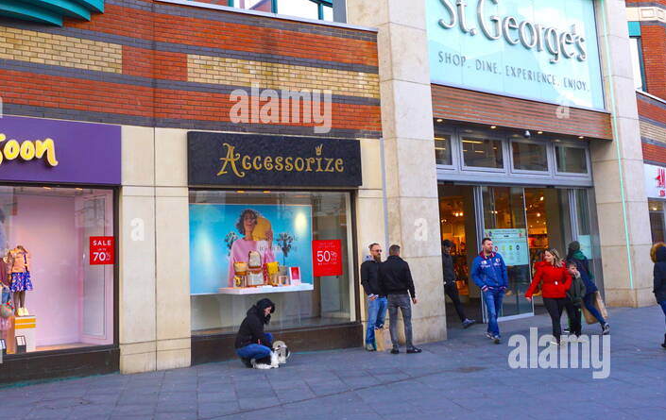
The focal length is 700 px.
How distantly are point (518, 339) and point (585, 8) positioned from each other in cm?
976

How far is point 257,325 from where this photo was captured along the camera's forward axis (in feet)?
34.9

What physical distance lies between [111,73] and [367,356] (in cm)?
610

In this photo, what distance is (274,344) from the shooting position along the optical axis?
10.9 meters

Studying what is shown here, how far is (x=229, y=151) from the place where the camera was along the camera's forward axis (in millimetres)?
11253

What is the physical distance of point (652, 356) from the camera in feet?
36.7

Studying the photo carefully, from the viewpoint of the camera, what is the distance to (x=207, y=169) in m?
11.1

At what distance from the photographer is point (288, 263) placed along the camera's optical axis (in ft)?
41.0

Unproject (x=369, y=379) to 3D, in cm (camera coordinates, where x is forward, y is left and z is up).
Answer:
(960, -47, -225)

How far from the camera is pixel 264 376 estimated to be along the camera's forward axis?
9.96m

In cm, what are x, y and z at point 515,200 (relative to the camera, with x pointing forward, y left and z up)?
(1710, -432, 25)

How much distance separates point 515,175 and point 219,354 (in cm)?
855

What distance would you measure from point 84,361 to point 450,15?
32.1ft

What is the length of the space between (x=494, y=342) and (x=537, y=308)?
526cm

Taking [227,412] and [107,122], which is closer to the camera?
[227,412]

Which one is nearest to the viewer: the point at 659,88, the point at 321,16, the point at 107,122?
the point at 107,122

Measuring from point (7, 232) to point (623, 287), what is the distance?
15.3m

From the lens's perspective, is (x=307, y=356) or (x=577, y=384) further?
(x=307, y=356)

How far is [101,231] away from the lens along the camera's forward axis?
10336 mm

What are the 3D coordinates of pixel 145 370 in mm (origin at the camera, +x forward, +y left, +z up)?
(10355, 2772, -2360)

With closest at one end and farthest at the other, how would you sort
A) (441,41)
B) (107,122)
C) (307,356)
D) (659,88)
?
(107,122)
(307,356)
(441,41)
(659,88)

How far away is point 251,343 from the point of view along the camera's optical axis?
10.7 meters
